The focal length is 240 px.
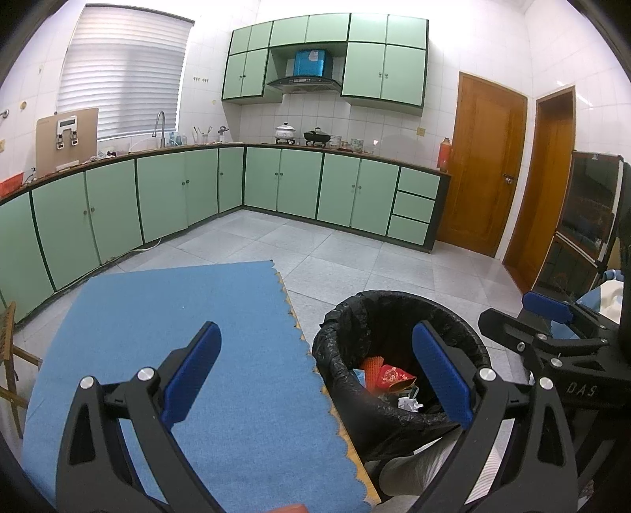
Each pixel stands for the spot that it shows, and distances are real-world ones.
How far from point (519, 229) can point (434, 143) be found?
1385mm

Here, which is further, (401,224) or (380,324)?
(401,224)

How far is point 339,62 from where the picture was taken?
2.145 m

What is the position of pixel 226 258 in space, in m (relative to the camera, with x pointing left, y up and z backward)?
(0.661, 0.002, -1.672)

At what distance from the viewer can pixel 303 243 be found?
80.41 inches

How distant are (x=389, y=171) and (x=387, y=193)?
0.210 m

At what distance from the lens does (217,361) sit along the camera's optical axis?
335mm

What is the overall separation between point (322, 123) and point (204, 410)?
290.5 centimetres

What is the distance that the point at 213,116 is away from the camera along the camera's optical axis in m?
2.394

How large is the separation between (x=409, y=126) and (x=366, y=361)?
2.553m

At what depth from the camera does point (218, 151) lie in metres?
2.072

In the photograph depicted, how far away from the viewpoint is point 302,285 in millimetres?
1486

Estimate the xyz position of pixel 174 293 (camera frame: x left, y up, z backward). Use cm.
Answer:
(31.6, -7.6, -46.7)

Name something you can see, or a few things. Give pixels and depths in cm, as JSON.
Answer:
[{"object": "black bag", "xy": [398, 315], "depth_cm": 53.3}, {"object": "blue cloth", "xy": [177, 335], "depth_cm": 36.5}]

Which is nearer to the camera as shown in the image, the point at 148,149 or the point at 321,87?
the point at 148,149

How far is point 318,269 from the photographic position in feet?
5.508

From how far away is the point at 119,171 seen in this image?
116.6 centimetres

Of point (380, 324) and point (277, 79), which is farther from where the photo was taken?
point (277, 79)
